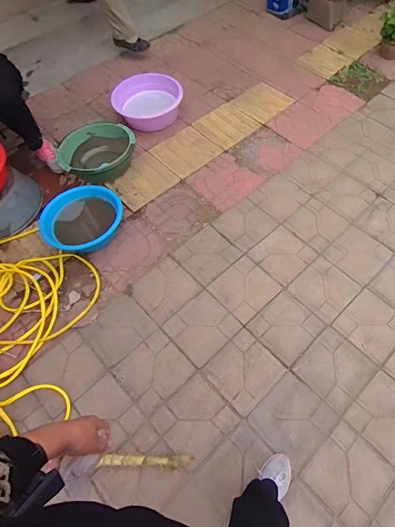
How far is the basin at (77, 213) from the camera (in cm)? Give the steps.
Opposite edges: (38, 218), (122, 218)
Actual span ≈ 36.3 cm
Apparent span = 122 − 38 = 84 px
Focal length ≈ 340 px
Distance = focal length × actual span ÷ apparent span = 340 × 36.3 ÷ 84 = 146.9 cm
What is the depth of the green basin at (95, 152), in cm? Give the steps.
Opposite edges: (55, 151), (134, 151)
Actual span ≈ 38.4 cm
Apparent span = 134 − 55 = 79 px
Distance = focal length × actual span ÷ apparent span = 340 × 38.4 ÷ 79 = 165.3 cm
